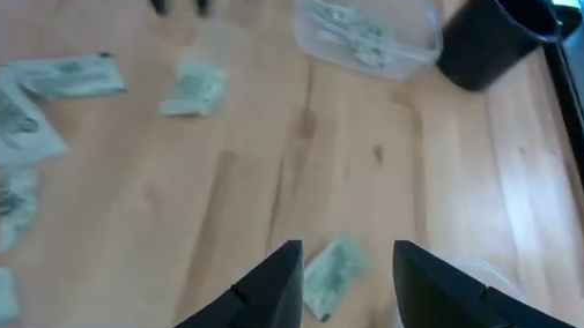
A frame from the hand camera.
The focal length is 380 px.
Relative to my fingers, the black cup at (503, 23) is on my right.
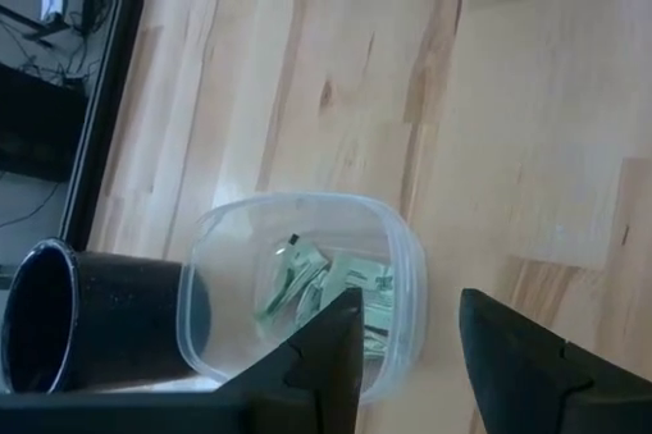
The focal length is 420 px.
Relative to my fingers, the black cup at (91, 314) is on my left.
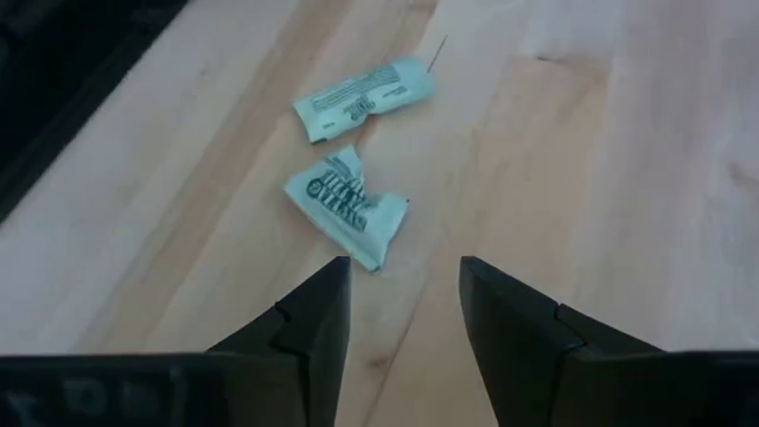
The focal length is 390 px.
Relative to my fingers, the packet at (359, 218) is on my left.
